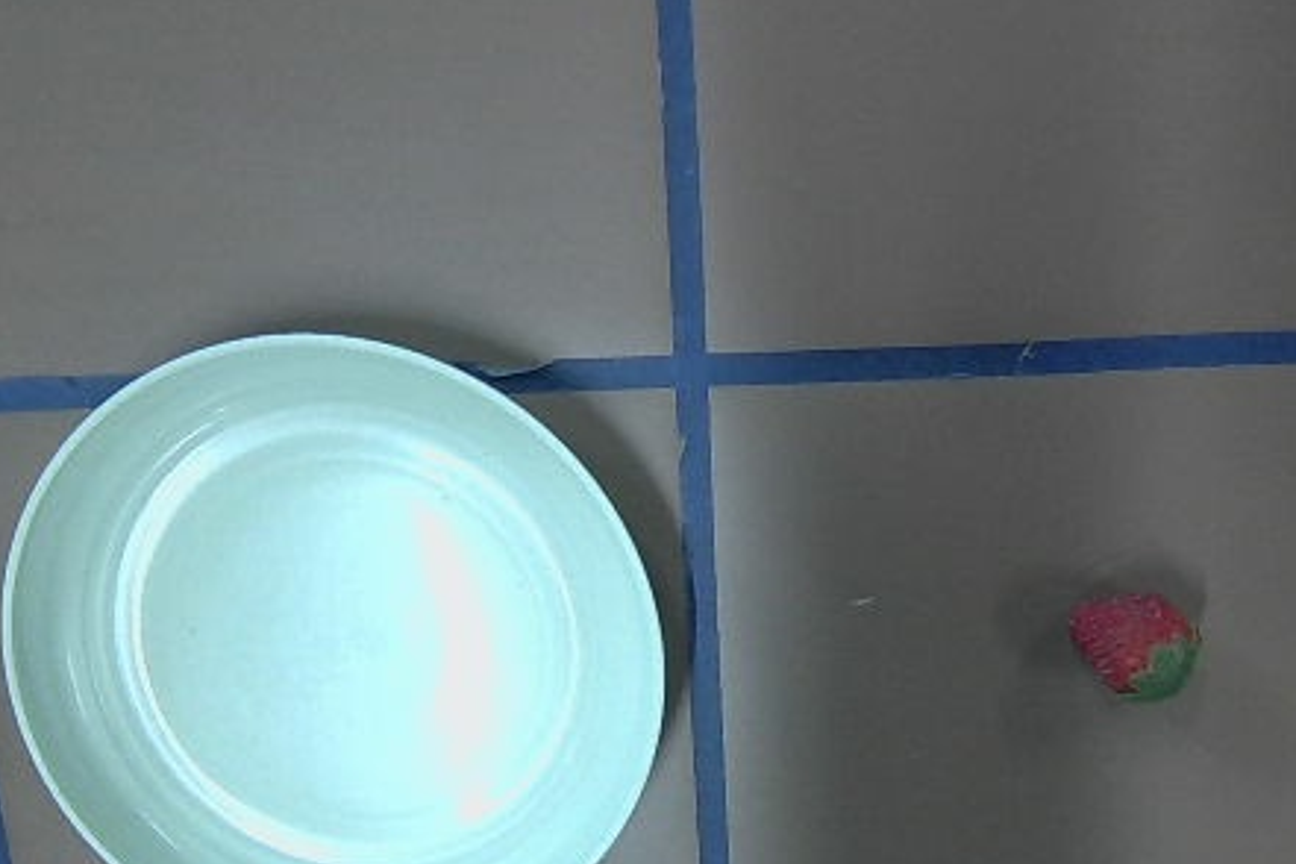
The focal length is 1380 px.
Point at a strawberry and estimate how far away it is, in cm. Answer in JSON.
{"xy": [1138, 645], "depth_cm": 40.1}
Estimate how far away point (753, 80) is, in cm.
38.6
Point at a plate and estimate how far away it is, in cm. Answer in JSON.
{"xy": [336, 659], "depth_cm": 42.7}
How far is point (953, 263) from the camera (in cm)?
39.8
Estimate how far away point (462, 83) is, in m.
0.388
